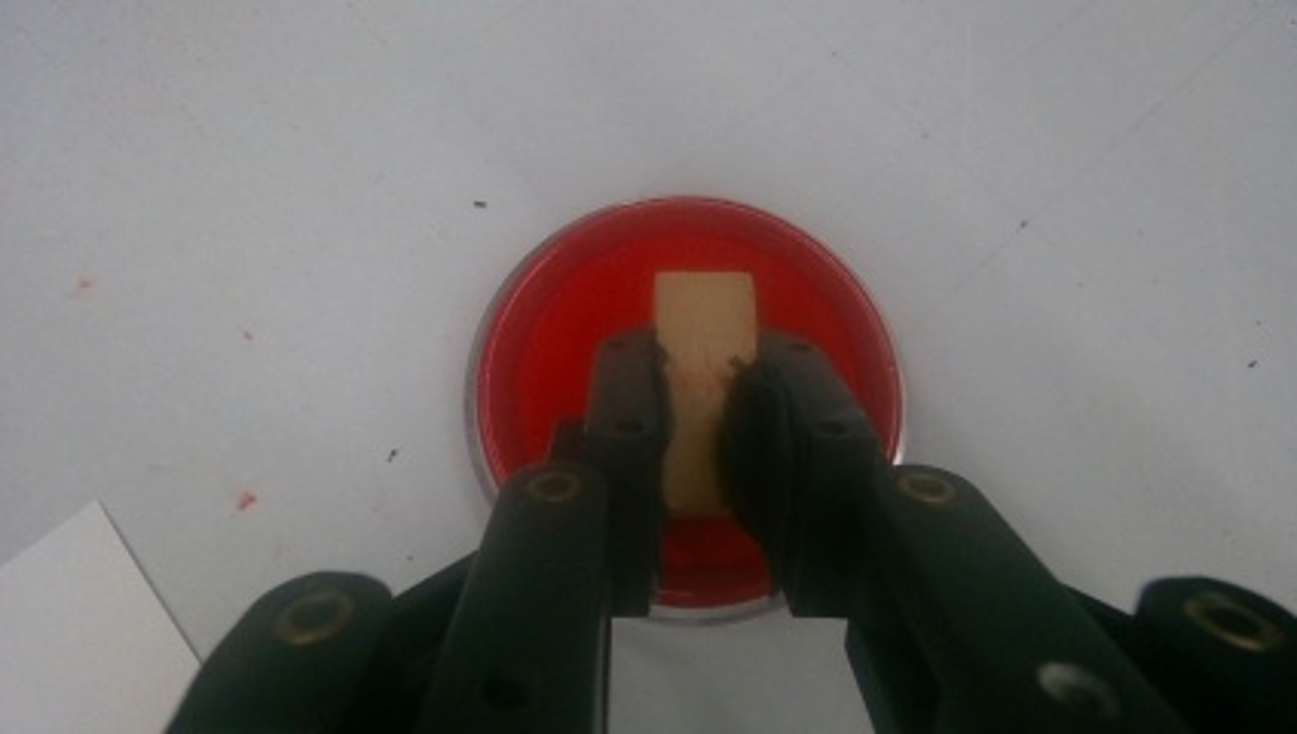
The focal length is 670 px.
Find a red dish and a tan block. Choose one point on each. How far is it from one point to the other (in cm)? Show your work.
Red dish: pixel (536, 353), depth ≈ 12.2 cm
Tan block: pixel (705, 328), depth ≈ 9.7 cm
Difference in the image plane ≈ 2.9 cm
Depth difference = 12.2 − 9.7 = 2.5 cm
Straight-line distance = √(difference in the image plane² + depth difference²) = √(2.9² + 2.5²) = 3.8 cm
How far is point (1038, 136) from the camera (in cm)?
15.3
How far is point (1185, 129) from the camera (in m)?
0.15
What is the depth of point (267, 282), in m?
0.14
